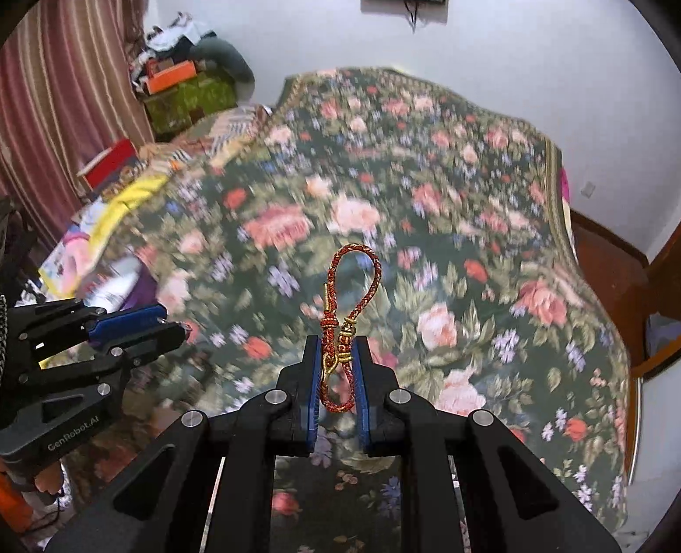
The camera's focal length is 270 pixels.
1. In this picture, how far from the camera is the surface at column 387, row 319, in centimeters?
Roughly 20.6 cm
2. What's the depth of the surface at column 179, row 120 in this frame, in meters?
Roughly 1.170 m
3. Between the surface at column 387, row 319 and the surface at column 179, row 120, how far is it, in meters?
Roughly 1.656 m
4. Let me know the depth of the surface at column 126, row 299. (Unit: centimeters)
Roughly 18.1 cm
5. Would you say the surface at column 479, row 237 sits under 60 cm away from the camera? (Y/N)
Y
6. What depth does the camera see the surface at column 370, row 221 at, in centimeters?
Roughly 25.9 cm
